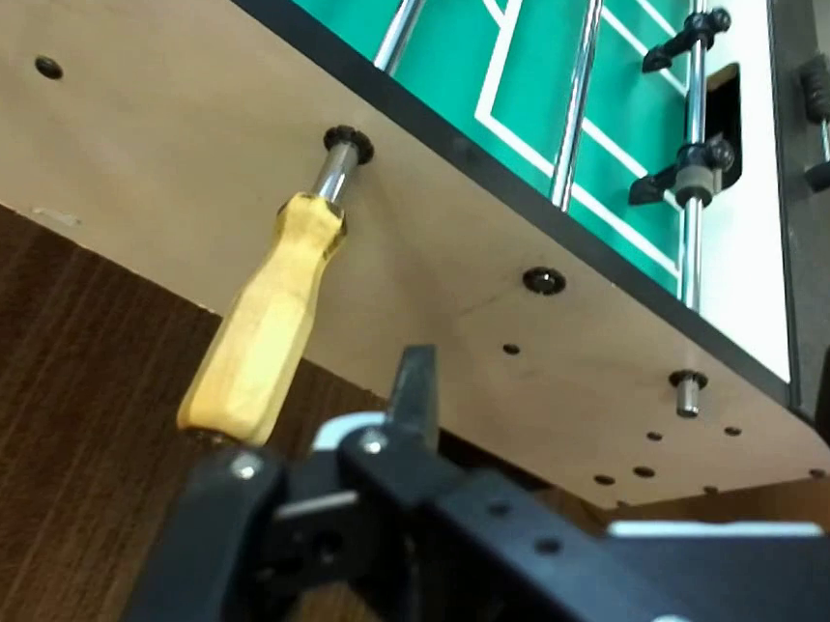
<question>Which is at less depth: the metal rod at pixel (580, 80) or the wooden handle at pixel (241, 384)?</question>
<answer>wooden handle</answer>
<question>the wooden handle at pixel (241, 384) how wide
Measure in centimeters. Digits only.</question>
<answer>3.6</answer>
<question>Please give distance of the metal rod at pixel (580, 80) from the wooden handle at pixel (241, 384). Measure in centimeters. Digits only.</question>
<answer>37.7</answer>
